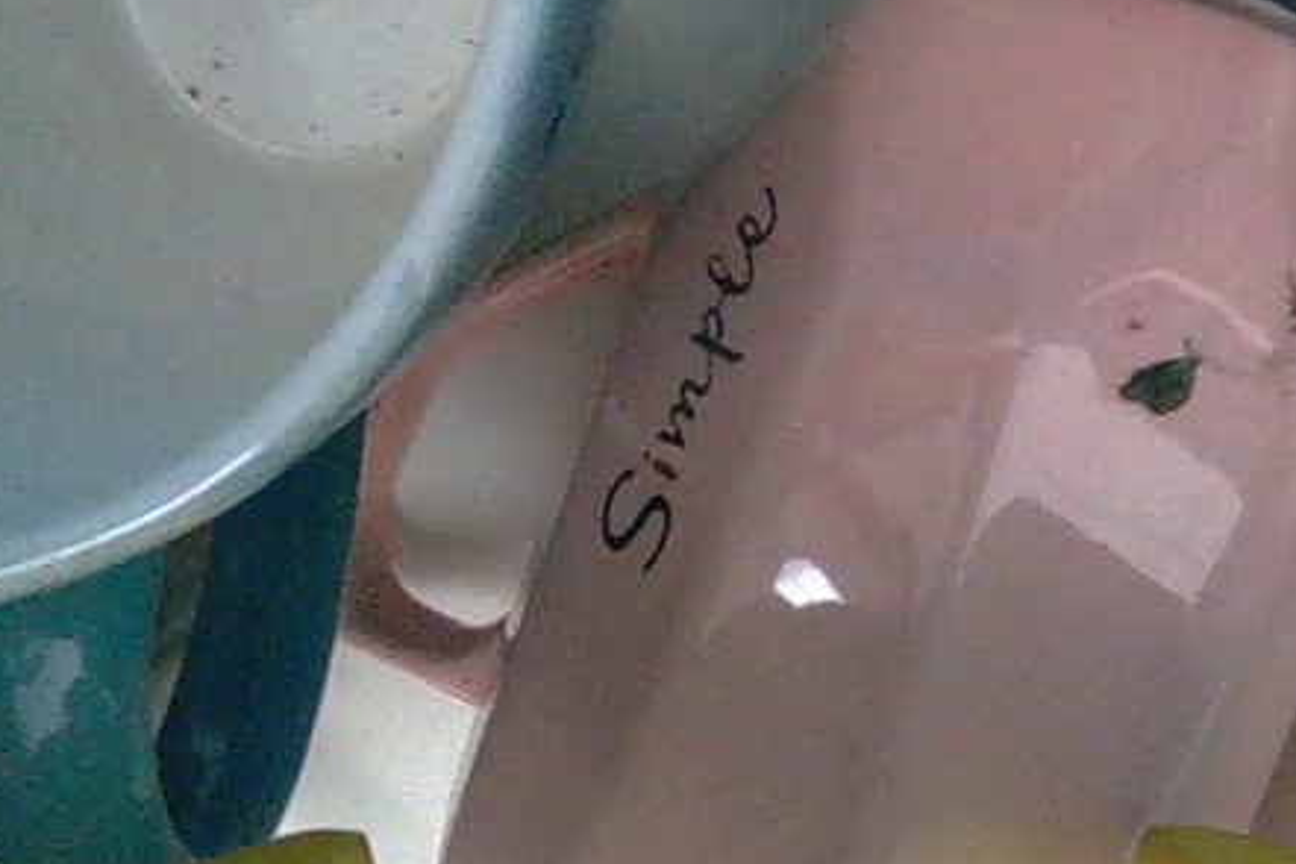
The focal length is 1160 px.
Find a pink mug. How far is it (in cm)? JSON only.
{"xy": [968, 506], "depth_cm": 8.7}
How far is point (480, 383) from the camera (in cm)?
16.0
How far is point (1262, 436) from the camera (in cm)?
8.7
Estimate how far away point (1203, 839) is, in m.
0.084
